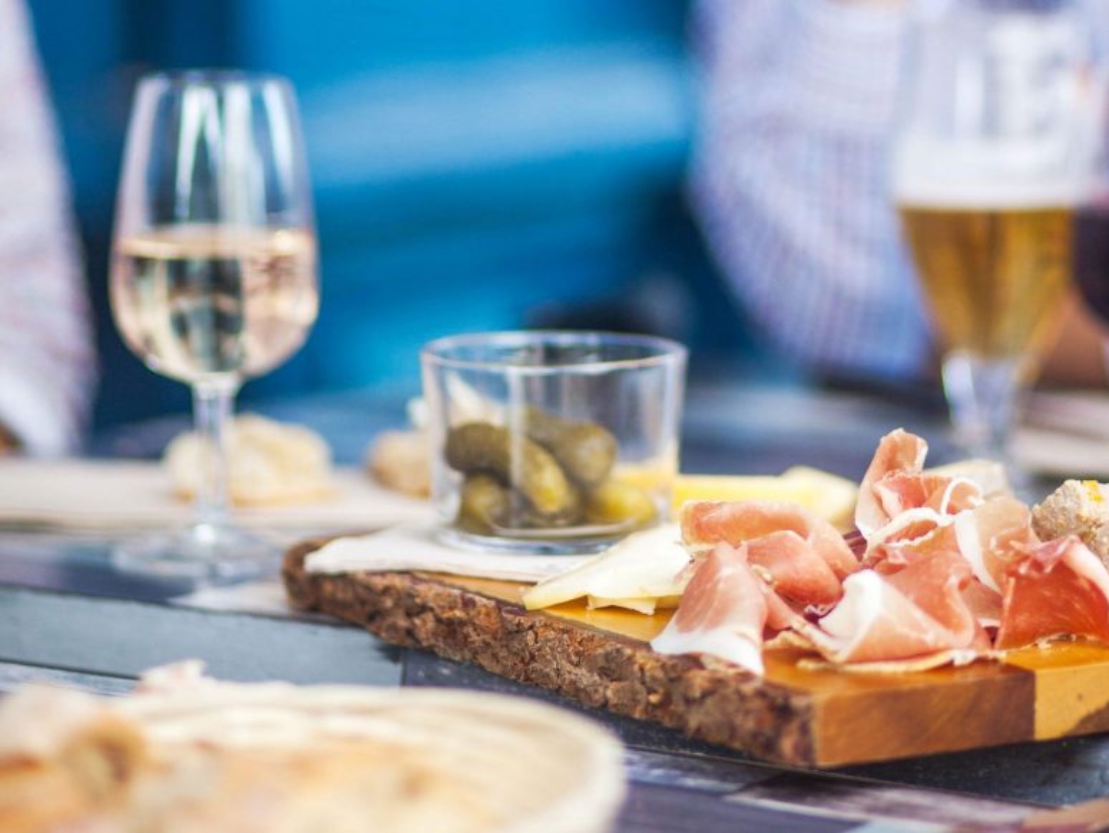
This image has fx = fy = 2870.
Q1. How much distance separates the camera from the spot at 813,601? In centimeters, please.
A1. 80.0 cm

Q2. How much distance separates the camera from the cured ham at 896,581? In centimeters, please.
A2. 79.0 cm

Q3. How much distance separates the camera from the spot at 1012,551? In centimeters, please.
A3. 79.5 cm

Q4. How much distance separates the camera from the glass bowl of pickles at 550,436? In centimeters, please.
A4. 88.6 cm

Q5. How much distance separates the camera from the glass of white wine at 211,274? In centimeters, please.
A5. 98.3 cm

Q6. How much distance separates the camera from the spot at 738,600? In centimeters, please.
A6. 78.2 cm

